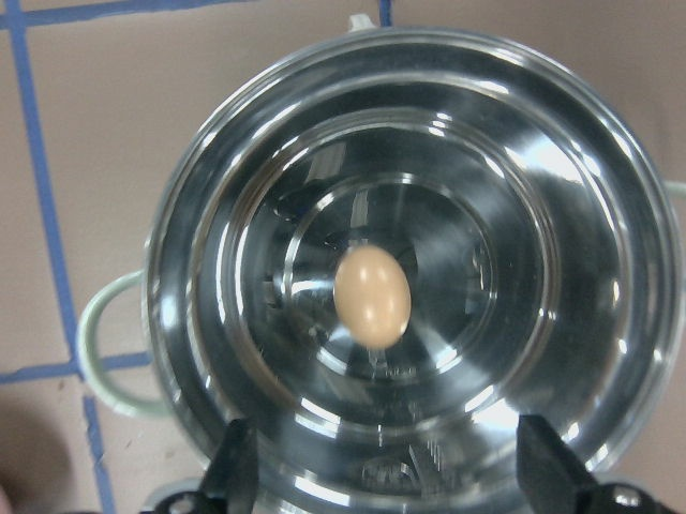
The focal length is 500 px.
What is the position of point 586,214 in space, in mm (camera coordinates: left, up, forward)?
(-131, 24, 271)

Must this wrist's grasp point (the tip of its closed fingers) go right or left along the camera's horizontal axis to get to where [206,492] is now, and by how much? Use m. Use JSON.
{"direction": "left", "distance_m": 0.044}

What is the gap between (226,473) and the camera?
4.66 inches

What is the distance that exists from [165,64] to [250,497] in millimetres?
319

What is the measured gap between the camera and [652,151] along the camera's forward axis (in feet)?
1.235

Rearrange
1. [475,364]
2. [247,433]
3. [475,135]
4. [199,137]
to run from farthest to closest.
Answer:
[475,364]
[475,135]
[199,137]
[247,433]

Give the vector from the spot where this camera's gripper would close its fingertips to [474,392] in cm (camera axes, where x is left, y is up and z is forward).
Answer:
(-6.6, -2.4, 14.4)

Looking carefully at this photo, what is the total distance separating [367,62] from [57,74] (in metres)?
0.245

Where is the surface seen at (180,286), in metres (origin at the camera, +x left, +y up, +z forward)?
(0.083, -0.014, 0.250)

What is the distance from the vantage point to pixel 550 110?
248 millimetres

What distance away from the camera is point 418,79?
0.261 m

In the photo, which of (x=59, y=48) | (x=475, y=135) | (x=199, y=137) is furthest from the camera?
(x=59, y=48)

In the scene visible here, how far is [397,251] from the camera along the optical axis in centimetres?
33.0

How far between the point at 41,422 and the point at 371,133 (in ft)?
1.067

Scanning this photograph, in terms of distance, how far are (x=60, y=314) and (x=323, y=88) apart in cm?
26.5

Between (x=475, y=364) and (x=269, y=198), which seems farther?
(x=475, y=364)

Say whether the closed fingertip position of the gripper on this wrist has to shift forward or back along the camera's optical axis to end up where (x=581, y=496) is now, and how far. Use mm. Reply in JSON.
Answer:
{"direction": "back", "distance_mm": 49}

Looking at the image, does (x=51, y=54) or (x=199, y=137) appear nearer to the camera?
(x=199, y=137)

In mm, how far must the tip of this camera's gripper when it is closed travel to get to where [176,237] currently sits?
143

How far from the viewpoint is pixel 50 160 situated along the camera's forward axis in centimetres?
36.0

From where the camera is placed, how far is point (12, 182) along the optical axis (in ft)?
1.183

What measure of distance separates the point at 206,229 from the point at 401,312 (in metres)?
0.126

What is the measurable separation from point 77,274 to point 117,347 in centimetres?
6.1

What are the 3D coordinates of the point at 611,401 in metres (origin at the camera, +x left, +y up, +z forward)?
(-0.134, -0.072, 0.250)

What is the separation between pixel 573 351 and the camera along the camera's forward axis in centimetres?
27.7

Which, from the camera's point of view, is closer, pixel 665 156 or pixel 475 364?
pixel 475 364

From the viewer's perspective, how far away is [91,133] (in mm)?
360
